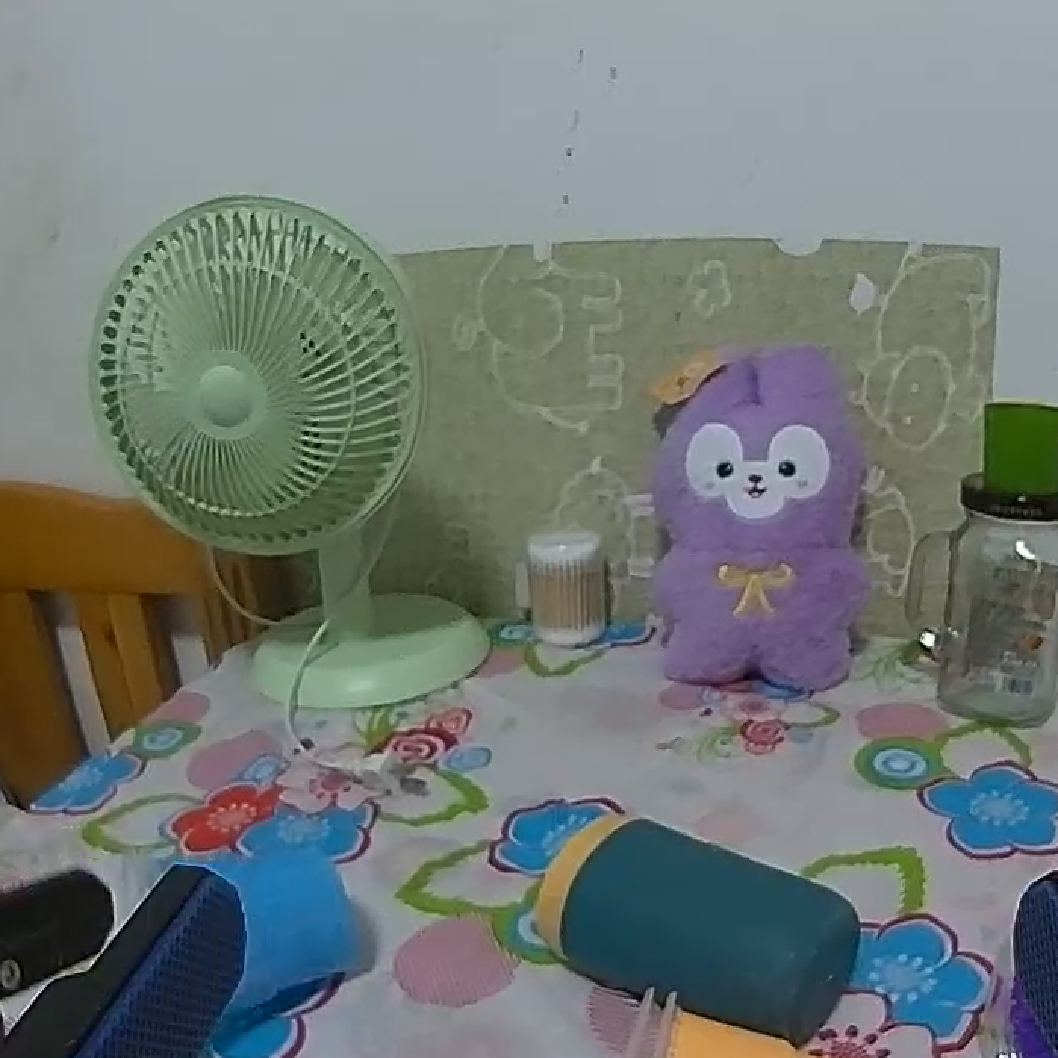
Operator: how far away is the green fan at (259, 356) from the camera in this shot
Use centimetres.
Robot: It's 47.4 centimetres away.
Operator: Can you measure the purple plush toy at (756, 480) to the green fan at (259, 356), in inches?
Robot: It comes to 12.1 inches.
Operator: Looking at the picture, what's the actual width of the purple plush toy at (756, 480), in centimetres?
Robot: My estimate is 12.4 centimetres.
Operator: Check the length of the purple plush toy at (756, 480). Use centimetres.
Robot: 21.6 centimetres or so.
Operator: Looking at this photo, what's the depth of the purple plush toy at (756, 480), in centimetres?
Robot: That's 57.5 centimetres.
